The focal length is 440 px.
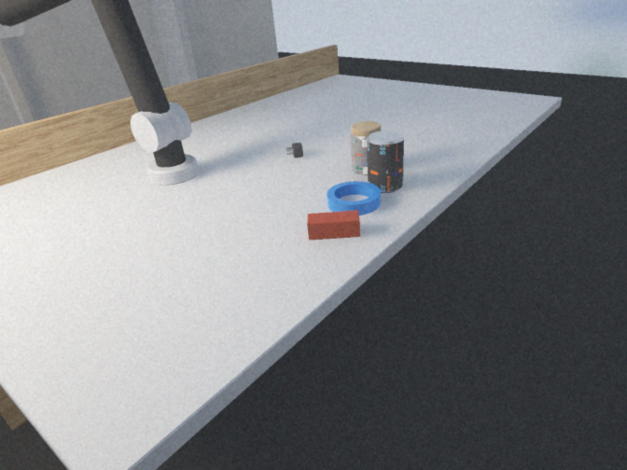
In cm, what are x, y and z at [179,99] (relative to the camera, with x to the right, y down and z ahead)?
(-41.1, -42.1, 138.8)

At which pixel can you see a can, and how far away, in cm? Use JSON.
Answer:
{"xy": [385, 160], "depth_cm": 85.9}

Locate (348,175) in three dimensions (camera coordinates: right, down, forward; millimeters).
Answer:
(81, -134, 990)

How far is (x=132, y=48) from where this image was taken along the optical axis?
0.918 meters

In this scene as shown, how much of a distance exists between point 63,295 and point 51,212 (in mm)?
337

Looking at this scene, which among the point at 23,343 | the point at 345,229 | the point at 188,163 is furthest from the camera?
the point at 188,163

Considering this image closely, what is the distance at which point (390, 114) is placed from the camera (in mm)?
1364

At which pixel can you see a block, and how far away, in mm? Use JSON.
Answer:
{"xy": [333, 225], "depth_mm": 751}

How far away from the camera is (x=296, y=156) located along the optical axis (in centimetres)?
109.5

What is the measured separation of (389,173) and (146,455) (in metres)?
0.631

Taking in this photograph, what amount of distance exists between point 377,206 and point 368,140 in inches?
5.34

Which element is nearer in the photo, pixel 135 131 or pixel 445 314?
pixel 135 131

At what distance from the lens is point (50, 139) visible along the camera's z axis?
3.782ft

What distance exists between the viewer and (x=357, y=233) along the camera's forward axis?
0.759 meters

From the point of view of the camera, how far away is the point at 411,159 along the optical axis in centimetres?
103.9

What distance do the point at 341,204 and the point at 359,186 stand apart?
0.297ft

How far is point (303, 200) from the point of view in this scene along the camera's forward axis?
0.901m

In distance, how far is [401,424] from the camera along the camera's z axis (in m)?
1.175

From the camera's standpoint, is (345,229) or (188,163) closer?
(345,229)
